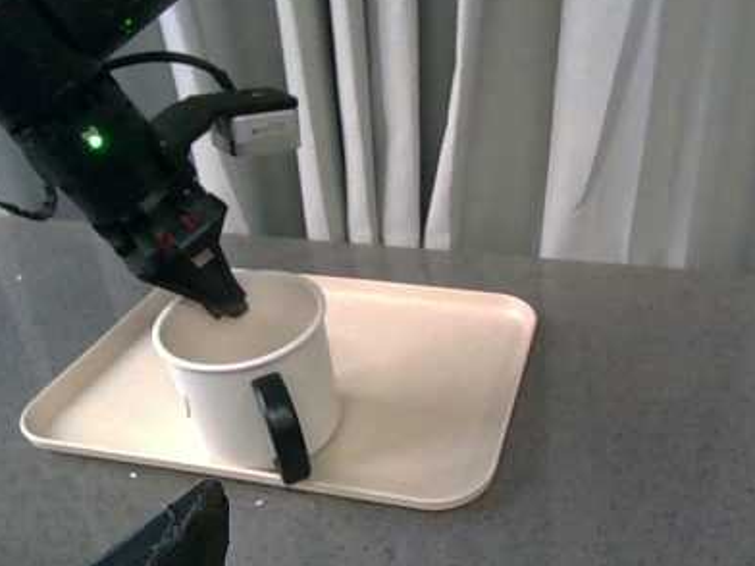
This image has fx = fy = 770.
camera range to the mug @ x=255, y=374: 40 cm
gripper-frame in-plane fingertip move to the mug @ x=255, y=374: 13 cm to the left, 15 cm down
